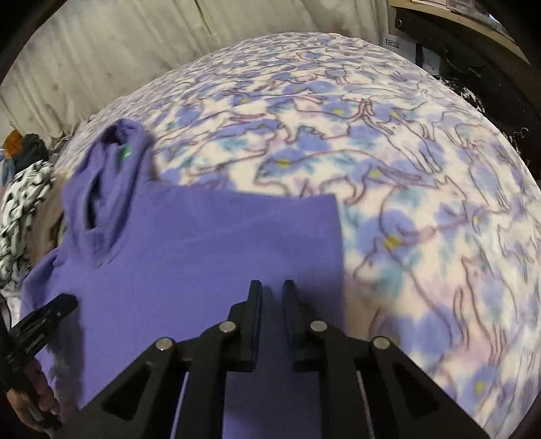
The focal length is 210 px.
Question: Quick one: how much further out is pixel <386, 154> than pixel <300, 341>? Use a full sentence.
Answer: Along the optical axis, pixel <386, 154> is offset behind pixel <300, 341> by 116 mm.

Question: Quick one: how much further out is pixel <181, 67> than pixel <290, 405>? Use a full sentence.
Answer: Along the optical axis, pixel <181, 67> is offset behind pixel <290, 405> by 526 mm.

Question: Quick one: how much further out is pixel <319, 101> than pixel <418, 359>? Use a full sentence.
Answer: Along the optical axis, pixel <319, 101> is offset behind pixel <418, 359> by 156 mm.

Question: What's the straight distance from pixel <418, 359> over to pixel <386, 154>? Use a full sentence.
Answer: The segment joining pixel <418, 359> and pixel <386, 154> has a length of 197 mm.

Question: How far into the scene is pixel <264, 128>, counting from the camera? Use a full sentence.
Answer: Looking through the camera, pixel <264, 128> is about 240 mm away.

